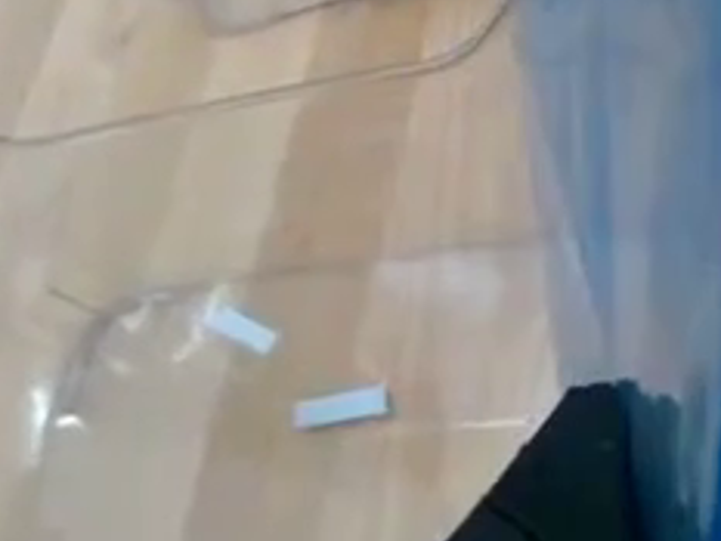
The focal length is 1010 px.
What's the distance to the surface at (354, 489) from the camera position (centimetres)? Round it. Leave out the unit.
32
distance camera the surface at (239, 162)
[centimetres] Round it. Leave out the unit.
40
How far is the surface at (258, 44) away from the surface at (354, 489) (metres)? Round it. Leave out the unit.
0.19
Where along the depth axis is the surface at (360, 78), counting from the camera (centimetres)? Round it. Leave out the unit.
39
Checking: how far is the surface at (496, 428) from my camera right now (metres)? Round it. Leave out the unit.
0.30
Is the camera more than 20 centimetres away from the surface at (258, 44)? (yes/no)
yes
